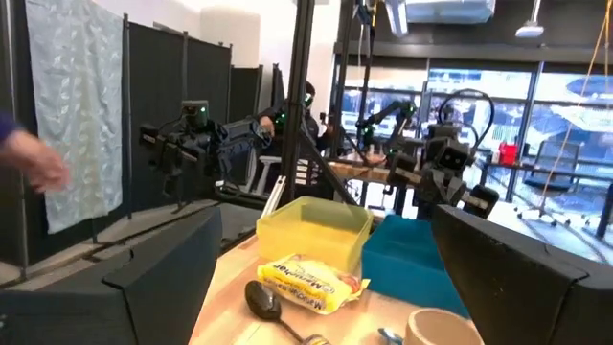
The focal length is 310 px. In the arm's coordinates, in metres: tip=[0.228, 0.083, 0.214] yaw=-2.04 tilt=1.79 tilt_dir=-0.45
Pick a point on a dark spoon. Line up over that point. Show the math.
Dark spoon: pixel (264, 300)
Going straight down, the gripper lands: below the picture
Offset right in the picture ≈ -0.050 m
Offset up in the picture ≈ 0.277 m
Picture right, in the arm's axes = (cos(yaw), sin(yaw)) = (cos(-2.04), sin(-2.04)) = (-0.452, -0.892)
Picture up, in the arm's axes = (-sin(yaw), cos(yaw)) = (0.892, -0.452)
Move = offset right × picture right + offset up × picture up = -0.050 × (-0.452, -0.892) + 0.277 × (0.892, -0.452) = (0.270, -0.081) m
Goal = tip + move = (0.228, 0.083) + (0.270, -0.081) = (0.498, 0.002) m
Distance to move = √(0.270² + (-0.081)²) = 0.282 m
Lined up before the move (within 0.02 m)? 0.282 ≥ 0.02, so no
